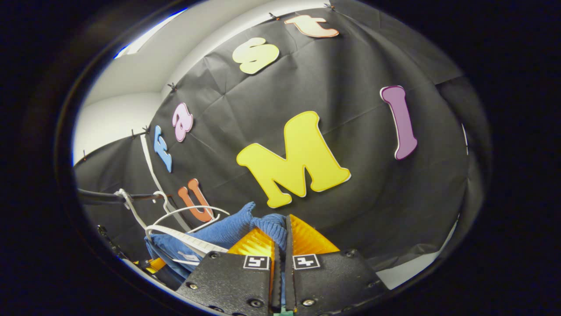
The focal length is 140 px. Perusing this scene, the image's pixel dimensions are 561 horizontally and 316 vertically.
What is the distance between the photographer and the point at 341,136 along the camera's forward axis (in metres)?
0.420

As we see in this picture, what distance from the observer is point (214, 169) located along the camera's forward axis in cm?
59.2

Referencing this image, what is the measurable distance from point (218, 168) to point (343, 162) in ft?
1.685

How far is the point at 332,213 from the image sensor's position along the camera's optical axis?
1.565ft

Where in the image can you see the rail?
(101, 197)

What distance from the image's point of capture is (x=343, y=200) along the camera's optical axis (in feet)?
1.497

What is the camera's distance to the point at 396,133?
357mm

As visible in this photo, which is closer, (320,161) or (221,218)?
(320,161)

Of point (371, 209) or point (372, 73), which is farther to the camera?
point (371, 209)

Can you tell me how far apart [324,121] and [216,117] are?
0.451 m

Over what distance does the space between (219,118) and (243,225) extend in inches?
22.26

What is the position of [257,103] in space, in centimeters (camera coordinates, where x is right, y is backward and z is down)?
(-9.3, -48.7, -24.8)

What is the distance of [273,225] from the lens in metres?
0.111

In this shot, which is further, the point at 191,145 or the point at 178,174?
the point at 178,174

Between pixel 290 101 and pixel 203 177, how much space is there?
568 millimetres

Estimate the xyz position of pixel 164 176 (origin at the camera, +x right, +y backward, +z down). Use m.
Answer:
(-0.851, -0.752, 0.124)

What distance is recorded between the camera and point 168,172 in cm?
72.3

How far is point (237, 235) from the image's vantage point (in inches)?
4.58
